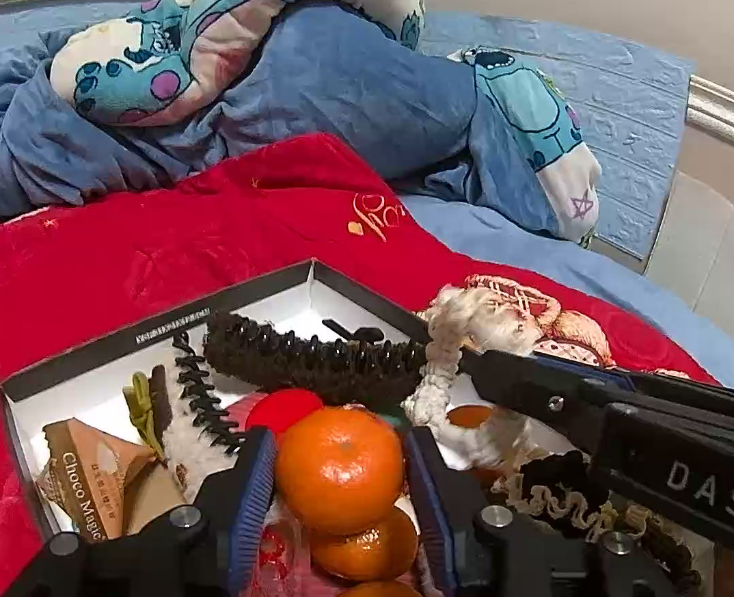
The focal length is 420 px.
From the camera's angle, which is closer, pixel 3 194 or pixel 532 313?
pixel 532 313

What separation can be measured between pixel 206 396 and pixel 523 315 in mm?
237

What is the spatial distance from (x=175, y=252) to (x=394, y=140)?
1.074 ft

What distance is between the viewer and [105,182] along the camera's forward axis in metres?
0.44

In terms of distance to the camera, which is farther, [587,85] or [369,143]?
[587,85]

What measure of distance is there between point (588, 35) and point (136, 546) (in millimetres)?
903

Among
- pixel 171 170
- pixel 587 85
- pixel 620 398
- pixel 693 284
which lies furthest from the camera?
pixel 587 85

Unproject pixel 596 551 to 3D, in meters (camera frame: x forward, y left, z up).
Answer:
(0.064, -0.047, -0.049)

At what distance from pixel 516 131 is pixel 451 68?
0.14 meters

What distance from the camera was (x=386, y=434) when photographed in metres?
0.12

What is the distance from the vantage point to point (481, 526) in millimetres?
73

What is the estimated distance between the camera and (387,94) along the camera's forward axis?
0.48 m

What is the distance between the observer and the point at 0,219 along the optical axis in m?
0.38

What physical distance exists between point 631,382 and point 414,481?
9.4 cm

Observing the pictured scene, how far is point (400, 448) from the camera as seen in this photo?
0.375ft

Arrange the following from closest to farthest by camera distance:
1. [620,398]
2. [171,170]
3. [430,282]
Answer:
1. [620,398]
2. [430,282]
3. [171,170]

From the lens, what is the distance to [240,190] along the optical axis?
0.47 metres

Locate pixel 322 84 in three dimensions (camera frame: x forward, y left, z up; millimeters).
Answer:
(463, 51, 263)

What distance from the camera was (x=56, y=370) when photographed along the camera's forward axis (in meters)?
0.16

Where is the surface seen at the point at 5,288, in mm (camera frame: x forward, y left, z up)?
(251, 299, 15)

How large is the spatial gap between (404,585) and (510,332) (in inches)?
3.78

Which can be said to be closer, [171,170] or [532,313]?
[532,313]

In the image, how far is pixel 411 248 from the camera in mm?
414
